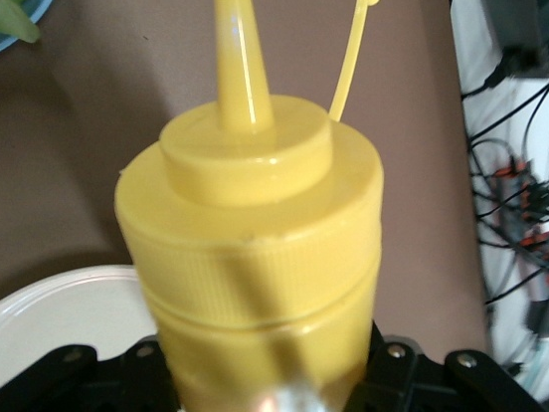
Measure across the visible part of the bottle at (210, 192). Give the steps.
Physical span ≈ 5.2 cm
Endpoints: (115, 192), (382, 192)
Span in pixels = 382 − 115 = 267 px
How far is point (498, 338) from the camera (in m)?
0.587
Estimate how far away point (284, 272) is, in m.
0.067
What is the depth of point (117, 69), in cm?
27.1
